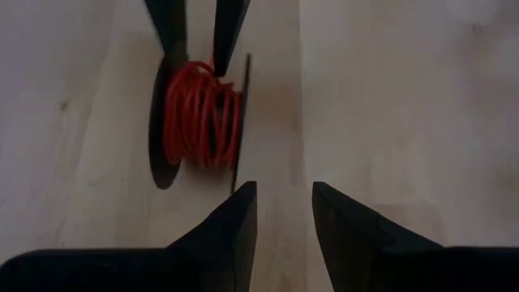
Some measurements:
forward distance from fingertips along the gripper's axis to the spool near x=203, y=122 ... 0.5 in.
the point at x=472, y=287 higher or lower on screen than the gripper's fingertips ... Lower.
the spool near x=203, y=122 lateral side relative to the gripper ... Left.
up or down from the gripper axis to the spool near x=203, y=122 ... Up.
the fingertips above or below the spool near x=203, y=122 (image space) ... Below.
